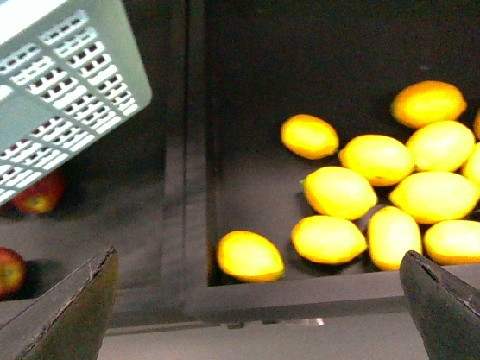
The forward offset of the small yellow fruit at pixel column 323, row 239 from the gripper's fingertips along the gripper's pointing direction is 22.7 centimetres.
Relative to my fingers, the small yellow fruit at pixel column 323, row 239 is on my right.
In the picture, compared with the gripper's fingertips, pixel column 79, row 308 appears lower.
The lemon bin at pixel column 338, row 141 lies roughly 42.1 centimetres from the fingertips.
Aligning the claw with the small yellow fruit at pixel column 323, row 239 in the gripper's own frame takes 9.5 centimetres right and 17.8 centimetres down.
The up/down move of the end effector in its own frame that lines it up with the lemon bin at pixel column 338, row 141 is 12.2 centimetres down.
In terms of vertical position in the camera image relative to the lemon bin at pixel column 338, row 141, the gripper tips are further down.
